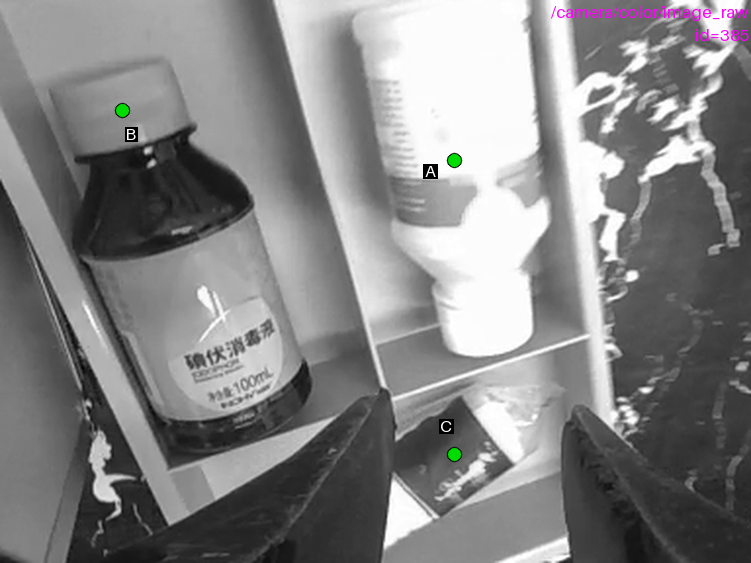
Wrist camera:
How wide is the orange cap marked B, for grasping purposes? 0.018 m
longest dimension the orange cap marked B 0.027 m
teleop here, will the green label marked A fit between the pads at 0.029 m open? no
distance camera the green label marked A 0.195 m
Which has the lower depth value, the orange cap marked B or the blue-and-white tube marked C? the orange cap
